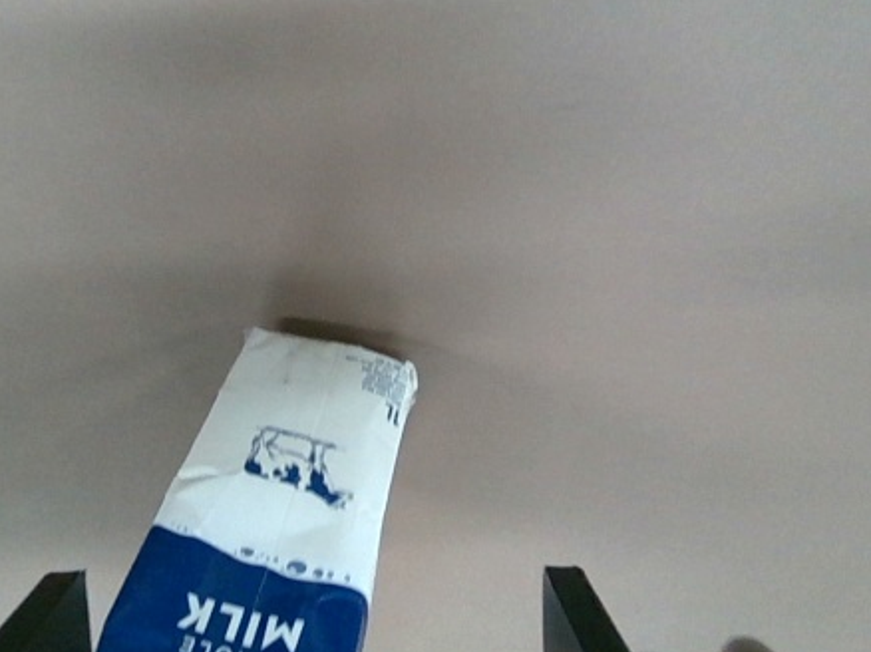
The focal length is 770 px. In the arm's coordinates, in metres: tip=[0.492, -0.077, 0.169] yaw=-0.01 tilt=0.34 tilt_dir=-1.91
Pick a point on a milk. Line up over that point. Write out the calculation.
Milk: pixel (293, 499)
Where the gripper would land: (383, 269)
Gap right in the picture ≈ -0.016 m
Gap up in the picture ≈ -0.020 m
Picture right, in the arm's axes = (cos(yaw), sin(yaw)) = (cos(-0.01), sin(-0.01)) = (1.000, -0.010)
Picture up, in the arm's axes = (-sin(yaw), cos(yaw)) = (0.010, 1.000)
Move = gap right * picture right + gap up * picture up = -0.016 * (1.000, -0.010) + (-0.020) * (0.010, 1.000) = (-0.016, -0.020) m
New position = tip + move = (0.492, -0.077) + (-0.016, -0.020) = (0.476, -0.097) m
Length of the move = sqrt((-0.016)^2 + (-0.020)^2) = 0.026 m
Lined up to begin with (within 0.02 m)? 0.026 >= 0.02, so no
